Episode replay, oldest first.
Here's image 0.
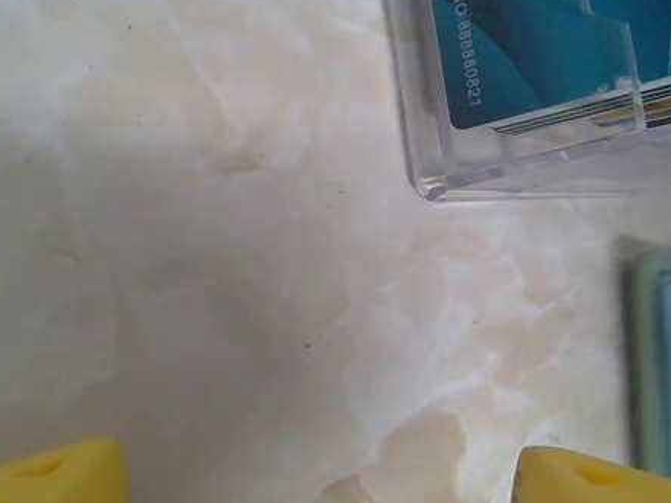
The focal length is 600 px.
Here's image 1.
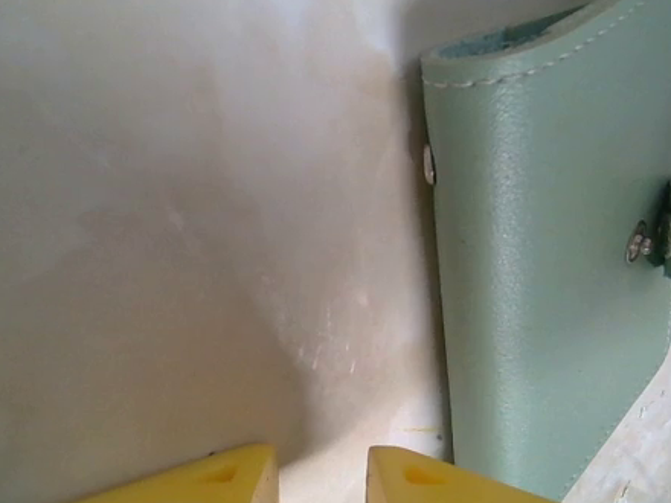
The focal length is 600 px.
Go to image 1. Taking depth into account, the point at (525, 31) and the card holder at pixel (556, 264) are 1.5 inches apart.
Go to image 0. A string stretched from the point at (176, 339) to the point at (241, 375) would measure 0.6 inches.
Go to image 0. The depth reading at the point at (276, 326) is 4.6 inches.
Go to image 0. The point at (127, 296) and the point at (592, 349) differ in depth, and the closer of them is the point at (127, 296).
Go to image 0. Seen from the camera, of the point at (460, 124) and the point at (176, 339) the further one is the point at (460, 124).
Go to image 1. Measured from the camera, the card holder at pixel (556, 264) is 3.9 inches away.
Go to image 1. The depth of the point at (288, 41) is 2.8 inches.
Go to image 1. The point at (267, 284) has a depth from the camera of 3.2 inches.
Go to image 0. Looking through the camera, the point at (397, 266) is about 5.4 inches away.
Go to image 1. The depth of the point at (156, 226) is 2.6 inches.
